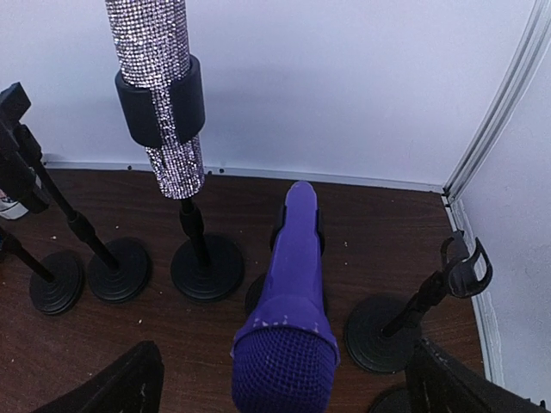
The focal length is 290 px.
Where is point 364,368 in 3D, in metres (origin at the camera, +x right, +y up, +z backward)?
(0.111, -0.215, -0.329)

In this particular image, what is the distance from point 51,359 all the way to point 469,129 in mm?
802

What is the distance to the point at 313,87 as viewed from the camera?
0.43 metres

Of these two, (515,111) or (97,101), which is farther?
(97,101)

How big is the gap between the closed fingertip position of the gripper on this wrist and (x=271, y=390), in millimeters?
14

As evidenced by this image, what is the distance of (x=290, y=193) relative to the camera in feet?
0.88

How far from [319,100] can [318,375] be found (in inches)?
16.67

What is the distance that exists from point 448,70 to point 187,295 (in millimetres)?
521

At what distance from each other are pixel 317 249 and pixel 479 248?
132mm

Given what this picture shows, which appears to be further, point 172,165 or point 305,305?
point 172,165

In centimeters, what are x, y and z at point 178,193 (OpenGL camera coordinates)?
(-7.2, 0.8, -20.1)

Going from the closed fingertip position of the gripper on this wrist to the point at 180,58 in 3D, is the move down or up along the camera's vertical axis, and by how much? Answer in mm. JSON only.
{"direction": "up", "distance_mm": 130}

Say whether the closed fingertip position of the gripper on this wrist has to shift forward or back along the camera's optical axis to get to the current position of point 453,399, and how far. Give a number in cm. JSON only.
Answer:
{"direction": "back", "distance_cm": 3.3}

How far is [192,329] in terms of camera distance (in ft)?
1.18

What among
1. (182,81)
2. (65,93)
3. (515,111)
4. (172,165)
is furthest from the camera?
(65,93)

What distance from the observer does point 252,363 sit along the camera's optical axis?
0.10 metres

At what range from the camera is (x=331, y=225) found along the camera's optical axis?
0.48m

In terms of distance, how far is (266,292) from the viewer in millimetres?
150

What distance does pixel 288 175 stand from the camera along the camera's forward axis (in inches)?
21.88

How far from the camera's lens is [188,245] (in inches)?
16.81

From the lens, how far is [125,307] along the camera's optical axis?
36.9 cm

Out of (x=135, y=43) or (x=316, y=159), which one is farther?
(x=316, y=159)

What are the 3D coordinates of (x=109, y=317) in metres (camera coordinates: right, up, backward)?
(-0.249, -0.165, -0.356)

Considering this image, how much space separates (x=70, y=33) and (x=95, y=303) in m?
0.44

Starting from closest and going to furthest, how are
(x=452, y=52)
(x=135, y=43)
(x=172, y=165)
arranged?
(x=135, y=43) → (x=172, y=165) → (x=452, y=52)

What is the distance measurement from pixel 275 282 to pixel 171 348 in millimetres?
279

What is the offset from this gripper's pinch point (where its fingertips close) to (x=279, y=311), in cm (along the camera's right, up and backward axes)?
(-0.2, 0.8, -2.8)
